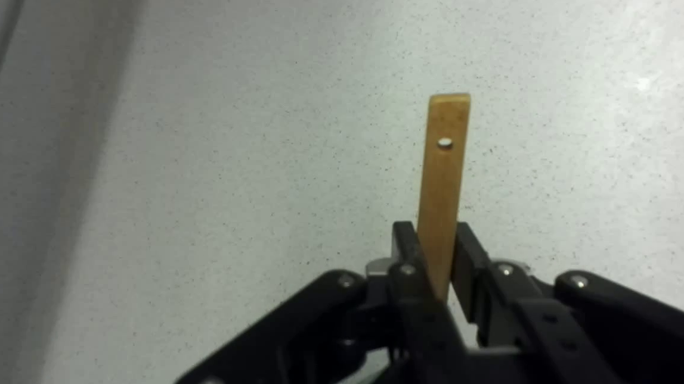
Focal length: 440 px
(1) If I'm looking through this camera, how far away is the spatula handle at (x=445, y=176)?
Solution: Approximately 14.5 cm.
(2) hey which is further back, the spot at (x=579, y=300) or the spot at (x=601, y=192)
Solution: The farther one is the spot at (x=601, y=192).
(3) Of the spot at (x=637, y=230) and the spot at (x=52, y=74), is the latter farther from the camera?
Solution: yes
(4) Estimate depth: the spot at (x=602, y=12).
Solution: The spot at (x=602, y=12) sits about 35.1 cm away.
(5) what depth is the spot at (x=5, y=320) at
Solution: 47.0 cm or so.
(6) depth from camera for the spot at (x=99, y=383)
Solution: I'd estimate 42.5 cm.
